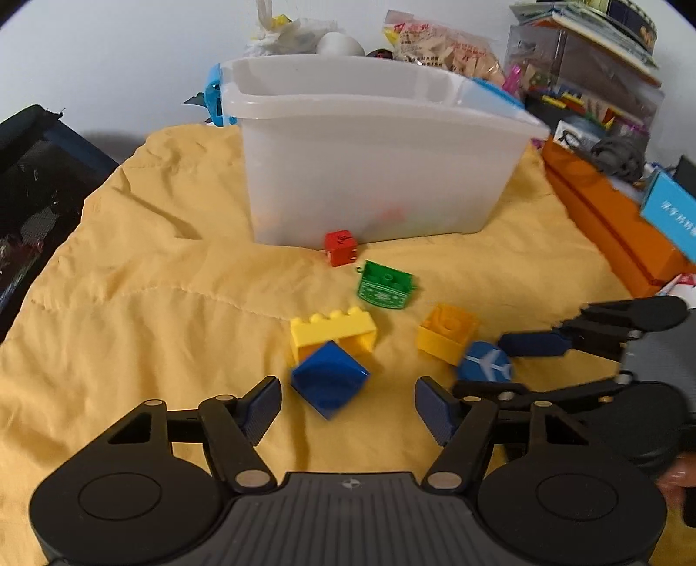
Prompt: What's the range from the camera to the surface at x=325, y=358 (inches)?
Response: 7.0 inches

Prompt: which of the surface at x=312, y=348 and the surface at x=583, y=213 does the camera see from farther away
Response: the surface at x=583, y=213

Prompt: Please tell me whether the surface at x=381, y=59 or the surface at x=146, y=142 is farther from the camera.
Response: the surface at x=146, y=142

